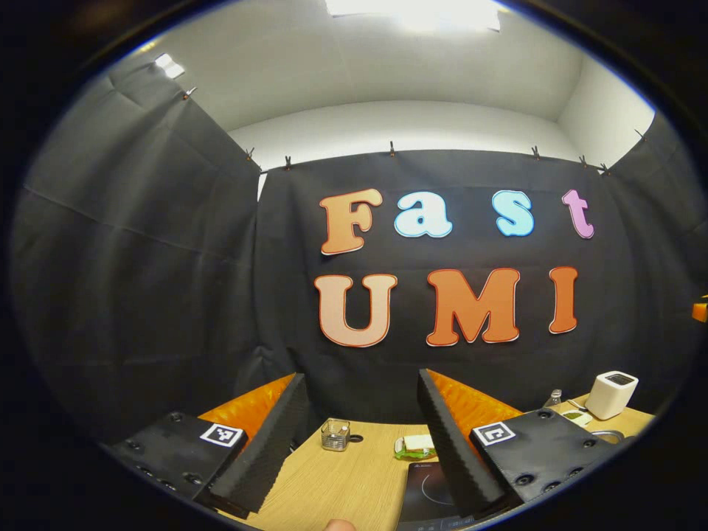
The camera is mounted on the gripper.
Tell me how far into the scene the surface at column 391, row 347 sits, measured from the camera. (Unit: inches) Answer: 31.4 in
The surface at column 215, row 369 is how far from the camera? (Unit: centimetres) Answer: 62.8 cm
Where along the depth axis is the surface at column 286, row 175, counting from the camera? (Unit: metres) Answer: 1.223 m
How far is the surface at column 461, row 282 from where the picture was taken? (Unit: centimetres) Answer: 79.4 cm
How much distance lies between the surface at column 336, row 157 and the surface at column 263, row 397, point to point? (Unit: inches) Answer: 52.5 in
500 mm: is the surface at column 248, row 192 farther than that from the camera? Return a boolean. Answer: true
